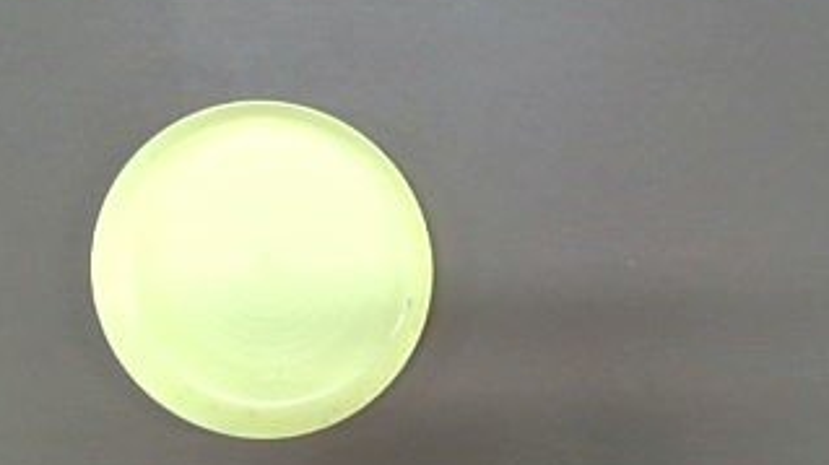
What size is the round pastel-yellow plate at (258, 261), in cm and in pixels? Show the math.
True size ≈ 18.7 cm
Edge pixels: (92, 270), (432, 270)
Apparent size = 432 - 92 = 340 px
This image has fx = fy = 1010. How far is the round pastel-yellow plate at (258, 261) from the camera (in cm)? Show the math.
Depth = focal length · true size / apparent size = 1010 · 18.7 / 340 = 55.5 cm
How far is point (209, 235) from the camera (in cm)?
55.9
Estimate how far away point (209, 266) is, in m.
0.561
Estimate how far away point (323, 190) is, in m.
0.557
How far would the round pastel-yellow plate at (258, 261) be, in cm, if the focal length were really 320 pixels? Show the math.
Depth = focal length · true size / apparent size = 320 · 18.7 / 340 = 17.6 cm
